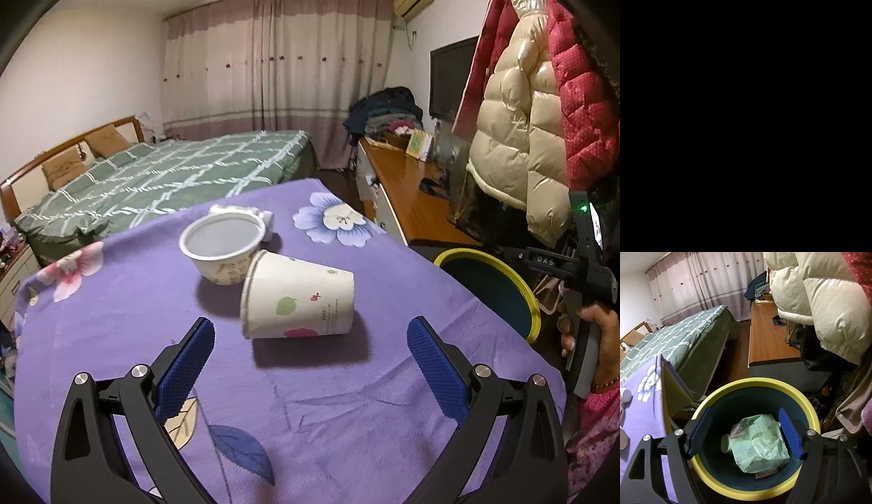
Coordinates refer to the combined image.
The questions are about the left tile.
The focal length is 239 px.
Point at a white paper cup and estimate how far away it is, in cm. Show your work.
Pixel: (298, 301)
Endpoints: (241, 294), (354, 294)
Span in pixels = 354 - 241 = 113 px
True span ≈ 8.8 cm
Distance from the camera = focal length * true span / span in pixels = 239 * 8.8 / 113 = 18.6 cm
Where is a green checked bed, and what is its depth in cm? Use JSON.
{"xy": [167, 186], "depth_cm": 101.3}
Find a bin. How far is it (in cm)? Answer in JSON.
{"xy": [488, 287], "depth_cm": 39.1}
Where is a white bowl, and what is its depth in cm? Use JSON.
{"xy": [223, 248], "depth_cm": 27.4}
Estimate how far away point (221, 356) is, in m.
0.187
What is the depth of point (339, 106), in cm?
244.4
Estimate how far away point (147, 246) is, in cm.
30.5
